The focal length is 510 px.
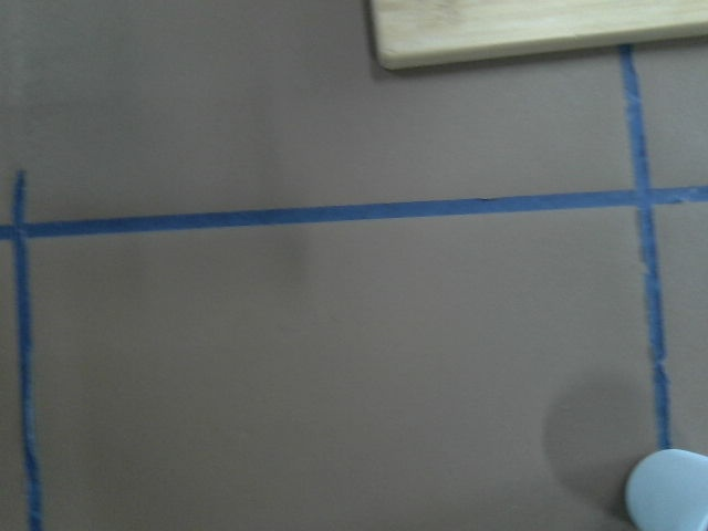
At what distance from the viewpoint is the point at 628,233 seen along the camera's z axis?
1.057ft

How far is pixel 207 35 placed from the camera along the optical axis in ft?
1.102

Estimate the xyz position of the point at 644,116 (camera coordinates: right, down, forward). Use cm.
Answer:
(18.3, -9.6, 32.4)

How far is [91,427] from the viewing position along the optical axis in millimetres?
330

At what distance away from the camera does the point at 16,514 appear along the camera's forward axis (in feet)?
1.079

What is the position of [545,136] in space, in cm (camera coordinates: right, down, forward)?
(12.1, -8.4, 32.6)

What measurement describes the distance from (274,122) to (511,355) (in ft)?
0.694

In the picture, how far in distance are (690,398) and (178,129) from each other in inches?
14.39

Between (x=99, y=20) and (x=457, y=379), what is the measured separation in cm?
33.1

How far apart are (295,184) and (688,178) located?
24.8 centimetres

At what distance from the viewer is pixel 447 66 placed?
0.330 meters

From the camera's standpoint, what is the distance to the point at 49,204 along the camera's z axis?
1.100 ft

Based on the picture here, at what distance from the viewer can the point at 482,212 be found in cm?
32.6

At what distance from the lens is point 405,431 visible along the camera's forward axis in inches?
12.71

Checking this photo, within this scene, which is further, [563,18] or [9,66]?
[9,66]

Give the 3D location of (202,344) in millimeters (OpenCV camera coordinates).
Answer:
(-97, 49, 329)

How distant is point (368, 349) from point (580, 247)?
147 millimetres

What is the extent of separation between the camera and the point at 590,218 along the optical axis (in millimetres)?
323

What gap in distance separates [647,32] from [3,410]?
47.2 centimetres
